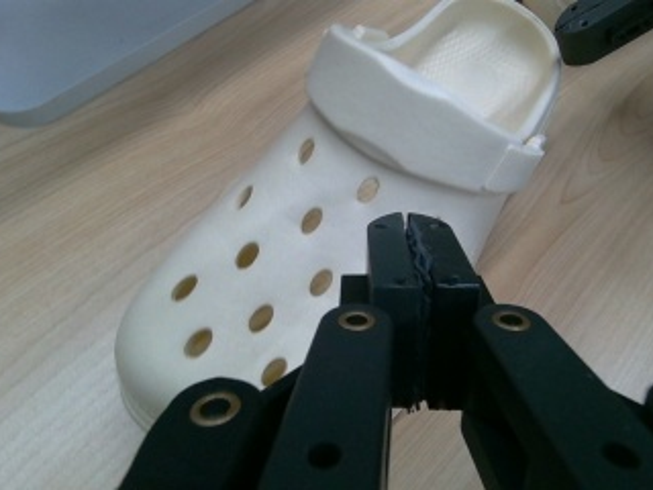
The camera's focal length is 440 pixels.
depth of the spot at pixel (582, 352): 21.3 cm
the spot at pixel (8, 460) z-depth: 17.7 cm
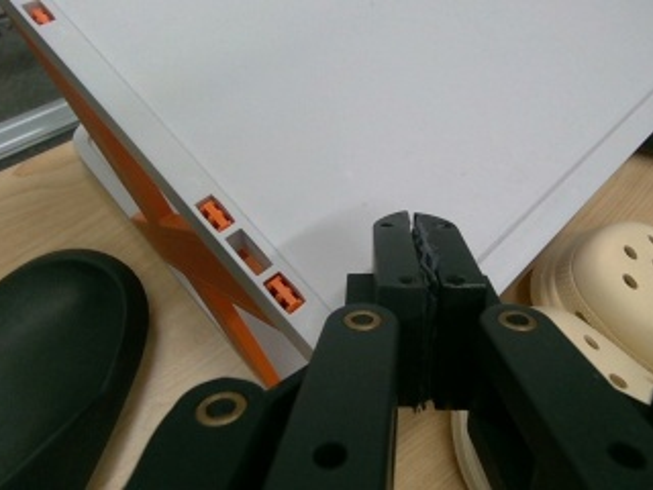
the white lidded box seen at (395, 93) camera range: 13.8 cm
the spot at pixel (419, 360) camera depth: 8.0 cm
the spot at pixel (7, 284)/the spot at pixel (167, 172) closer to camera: the spot at pixel (167, 172)
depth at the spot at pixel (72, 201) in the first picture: 21.7 cm
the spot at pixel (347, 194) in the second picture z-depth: 12.0 cm
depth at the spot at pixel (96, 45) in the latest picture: 13.3 cm
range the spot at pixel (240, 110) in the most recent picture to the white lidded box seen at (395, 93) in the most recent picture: 4.8 cm
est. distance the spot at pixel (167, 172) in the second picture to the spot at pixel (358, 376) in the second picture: 7.9 cm
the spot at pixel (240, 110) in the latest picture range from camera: 12.9 cm
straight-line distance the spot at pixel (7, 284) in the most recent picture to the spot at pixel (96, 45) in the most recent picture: 17.0 cm
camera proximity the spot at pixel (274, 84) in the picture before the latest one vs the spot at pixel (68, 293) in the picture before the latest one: the spot at pixel (68, 293) in the picture before the latest one
